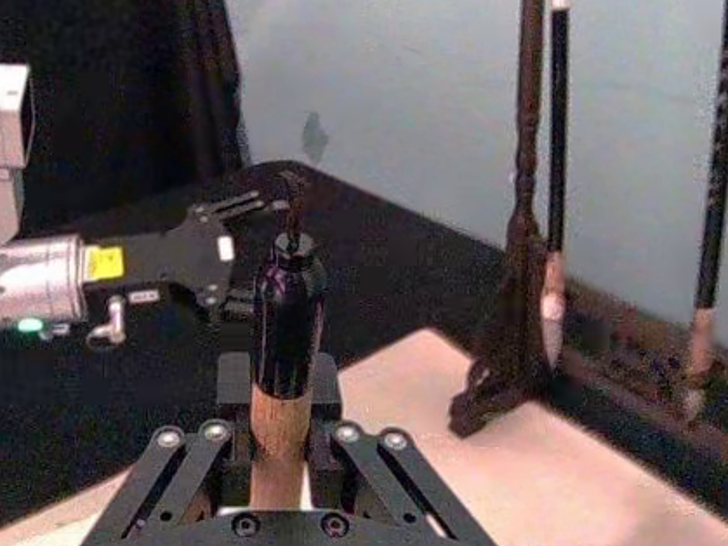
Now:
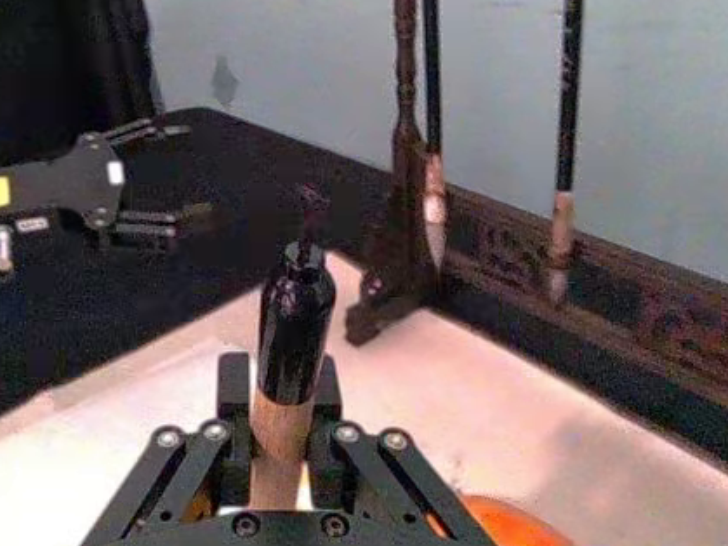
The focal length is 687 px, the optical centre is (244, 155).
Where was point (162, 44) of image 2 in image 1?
[251, 95]
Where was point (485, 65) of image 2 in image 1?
[598, 146]
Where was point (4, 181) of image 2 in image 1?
[118, 252]
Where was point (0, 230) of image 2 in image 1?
[114, 301]
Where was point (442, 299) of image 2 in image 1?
[555, 398]
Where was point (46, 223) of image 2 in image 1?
[156, 296]
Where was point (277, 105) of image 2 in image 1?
[369, 166]
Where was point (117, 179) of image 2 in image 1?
[227, 256]
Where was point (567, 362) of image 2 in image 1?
[696, 479]
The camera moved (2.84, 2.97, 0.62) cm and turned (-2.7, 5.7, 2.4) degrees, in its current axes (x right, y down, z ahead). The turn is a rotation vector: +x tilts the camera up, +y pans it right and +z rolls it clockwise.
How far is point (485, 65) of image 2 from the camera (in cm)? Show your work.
In image 1: (598, 146)
Lens distortion: small
Without the rotation = (598, 146) rotated by (2.7, -5.7, -2.4) degrees = (515, 102)
Parallax in y = 102 − 65 = 37 px
Pixels from centre = 102 − 155 = -53 px
Depth = (focal length × move down − pixels from centre × move ahead) ÷ parallax = (687 × 2.97 − (-53) × 0.62) ÷ 37 = (2040.39 − (-32.86)) ÷ 37 = 2073.25 ÷ 37 = 56.0 cm
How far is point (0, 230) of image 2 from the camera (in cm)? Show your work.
In image 1: (114, 301)
Lens distortion: small
Without the rotation = (114, 301) rotated by (2.7, -5.7, -2.4) degrees = (49, 277)
Parallax in x = 49 − 0 = 49 px
Pixels from centre = 49 − 244 = -195 px
Depth = (focal length × move right − pixels from centre × move ahead) ÷ parallax = (687 × 2.84 − (-195) × 0.62) ÷ 49 = (1951.08 − (-120.9)) ÷ 49 = 2071.98 ÷ 49 = 42.3 cm
